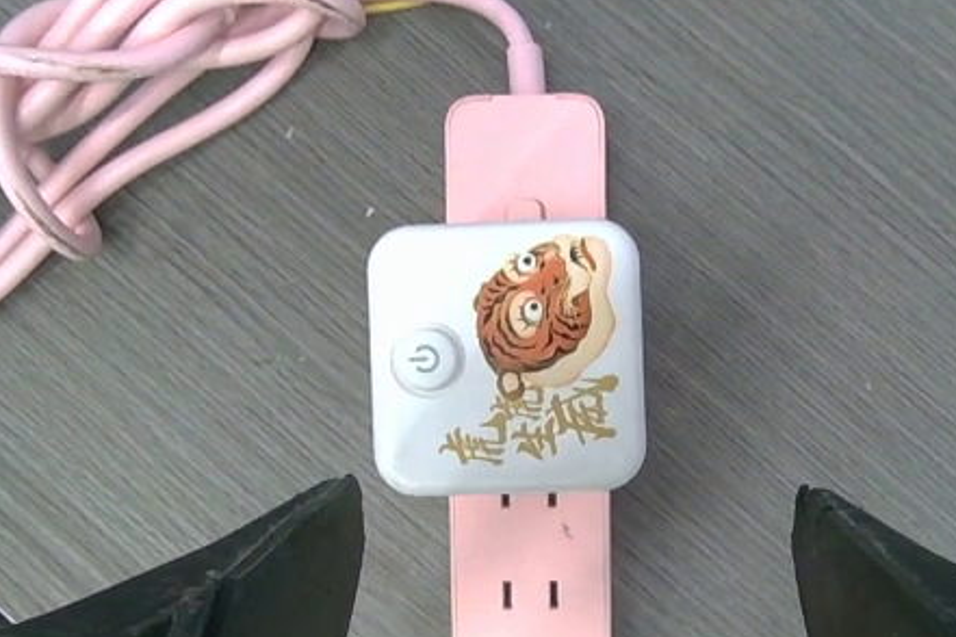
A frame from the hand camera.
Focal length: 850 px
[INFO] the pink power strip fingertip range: 11.8 centimeters
